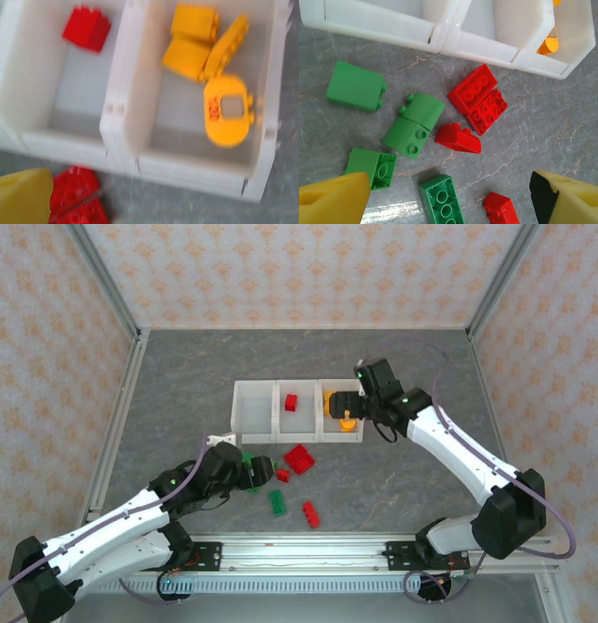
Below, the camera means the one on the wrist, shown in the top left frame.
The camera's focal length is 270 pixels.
> Give me the fingertip distance to the orange-yellow legos at (201, 49).
172 millimetres
